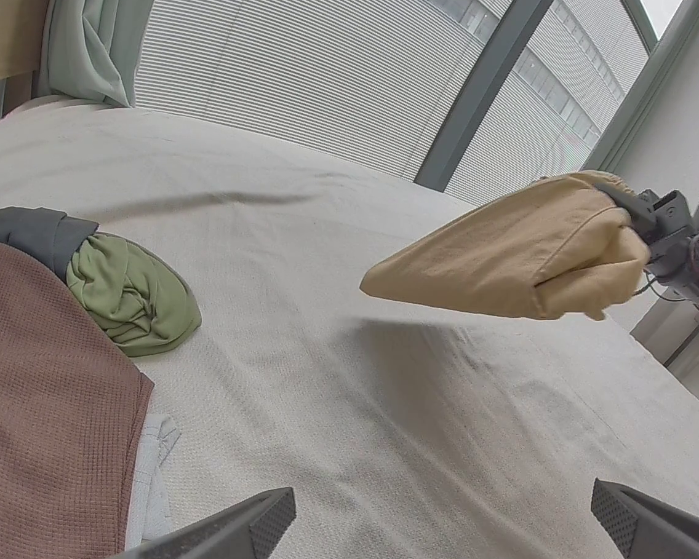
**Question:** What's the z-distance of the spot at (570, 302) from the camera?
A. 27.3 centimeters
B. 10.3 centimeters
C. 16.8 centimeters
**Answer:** C. 16.8 centimeters

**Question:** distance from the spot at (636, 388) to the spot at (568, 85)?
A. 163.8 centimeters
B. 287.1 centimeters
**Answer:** A. 163.8 centimeters

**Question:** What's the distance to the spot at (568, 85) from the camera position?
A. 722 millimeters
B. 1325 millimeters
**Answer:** B. 1325 millimeters

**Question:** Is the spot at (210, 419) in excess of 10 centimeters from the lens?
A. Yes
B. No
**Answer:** A. Yes

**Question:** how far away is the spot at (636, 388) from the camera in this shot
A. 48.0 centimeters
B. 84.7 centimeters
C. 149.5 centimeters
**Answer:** A. 48.0 centimeters

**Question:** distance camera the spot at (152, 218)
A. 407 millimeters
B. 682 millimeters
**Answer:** A. 407 millimeters

